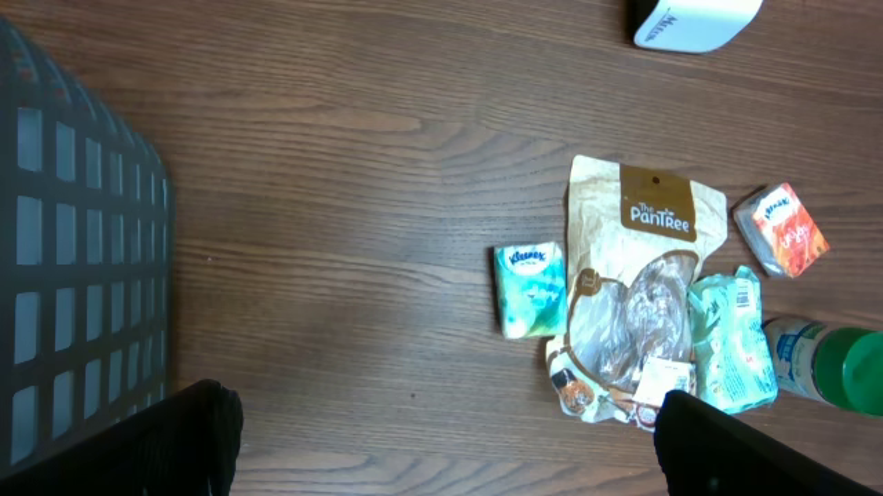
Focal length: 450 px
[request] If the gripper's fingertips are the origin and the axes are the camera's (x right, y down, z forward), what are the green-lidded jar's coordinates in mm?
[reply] [305, 53, 258]
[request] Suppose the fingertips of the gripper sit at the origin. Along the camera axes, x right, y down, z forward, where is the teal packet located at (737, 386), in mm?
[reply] [256, 86, 291]
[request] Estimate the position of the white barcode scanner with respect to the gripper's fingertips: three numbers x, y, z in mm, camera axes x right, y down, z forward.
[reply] [213, -225, 285]
